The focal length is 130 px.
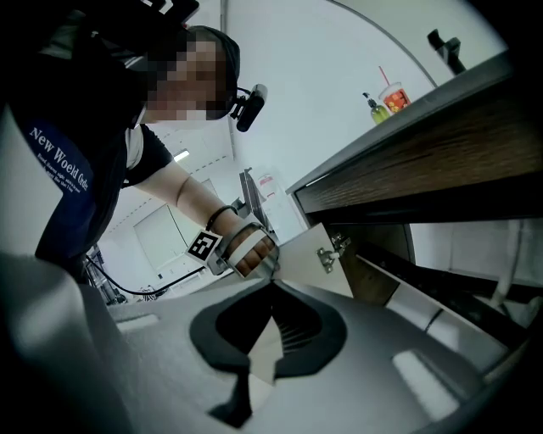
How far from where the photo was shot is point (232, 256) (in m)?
0.201

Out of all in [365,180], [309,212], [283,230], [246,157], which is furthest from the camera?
[246,157]

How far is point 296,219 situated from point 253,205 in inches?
46.07

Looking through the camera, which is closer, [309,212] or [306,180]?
[306,180]

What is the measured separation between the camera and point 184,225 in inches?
138.15

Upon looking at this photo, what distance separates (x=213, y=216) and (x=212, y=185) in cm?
394.2

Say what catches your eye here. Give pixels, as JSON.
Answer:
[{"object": "cabinet door", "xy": [301, 255]}]

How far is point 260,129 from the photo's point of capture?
1387mm

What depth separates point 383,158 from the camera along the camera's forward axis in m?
0.084

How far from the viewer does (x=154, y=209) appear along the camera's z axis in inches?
126.63

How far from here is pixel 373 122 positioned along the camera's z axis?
0.392 metres

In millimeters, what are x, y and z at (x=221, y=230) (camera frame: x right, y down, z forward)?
(-105, 31, 254)

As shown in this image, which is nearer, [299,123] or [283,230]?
[299,123]

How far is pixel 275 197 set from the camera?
159.6 cm

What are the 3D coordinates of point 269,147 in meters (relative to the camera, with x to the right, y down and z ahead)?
(-0.036, -0.841, 1.433)

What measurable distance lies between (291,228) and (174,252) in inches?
148.76

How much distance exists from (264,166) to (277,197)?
1.579 ft

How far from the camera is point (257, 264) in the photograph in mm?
206
